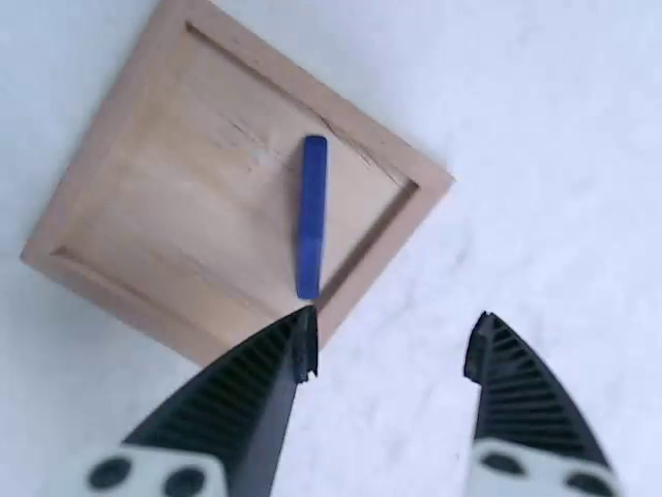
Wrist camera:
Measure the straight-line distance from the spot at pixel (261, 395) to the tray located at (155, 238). 10.5 cm
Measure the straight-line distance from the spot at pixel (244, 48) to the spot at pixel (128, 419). 16.1 cm
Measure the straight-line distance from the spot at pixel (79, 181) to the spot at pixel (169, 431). 12.2 cm
